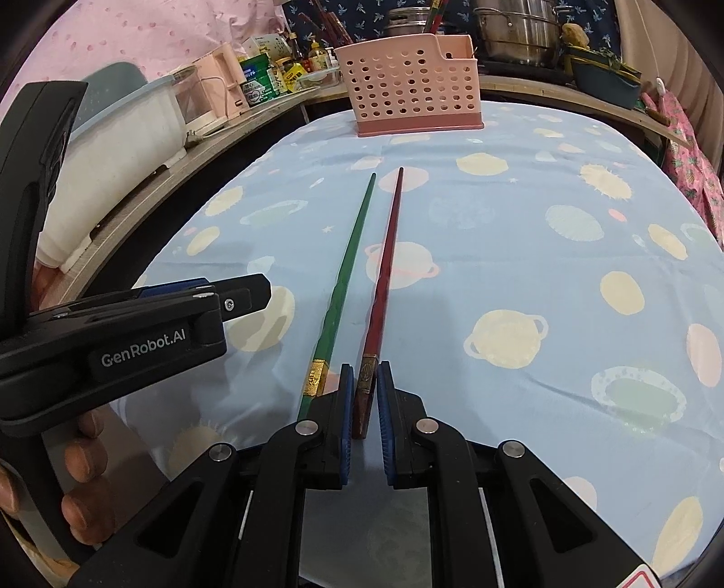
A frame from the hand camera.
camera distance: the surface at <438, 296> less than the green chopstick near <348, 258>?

Yes.

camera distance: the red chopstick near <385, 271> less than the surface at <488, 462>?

No.

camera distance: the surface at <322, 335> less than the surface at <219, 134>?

Yes.

